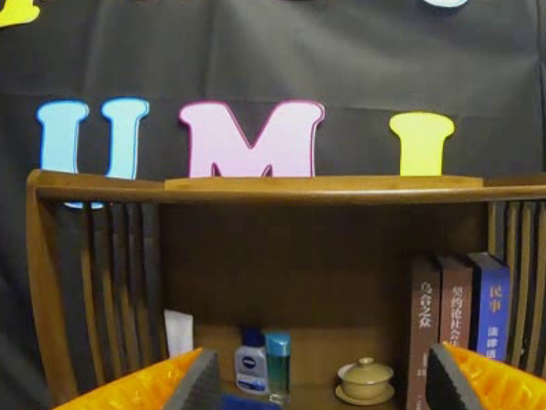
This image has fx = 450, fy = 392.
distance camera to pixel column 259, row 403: 0.54 m
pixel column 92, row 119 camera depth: 1.06 m
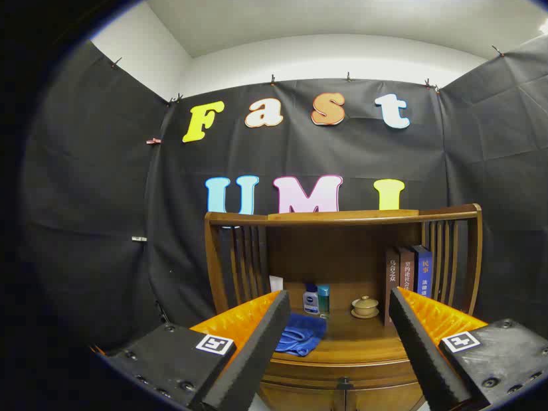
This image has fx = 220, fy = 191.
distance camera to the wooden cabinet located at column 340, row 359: 0.36 m
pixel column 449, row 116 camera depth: 0.93 m
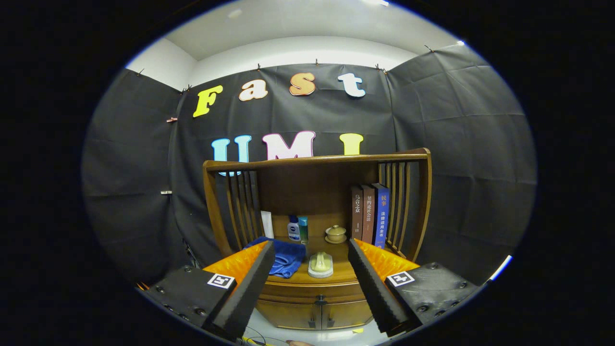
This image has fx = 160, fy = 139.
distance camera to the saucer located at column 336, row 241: 0.57 m
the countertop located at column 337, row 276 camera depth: 0.37 m
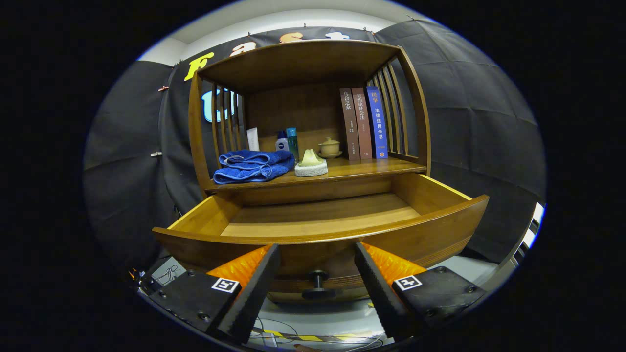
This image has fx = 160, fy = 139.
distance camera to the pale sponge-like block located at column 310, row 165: 0.33 m
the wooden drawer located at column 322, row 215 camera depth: 0.37 m
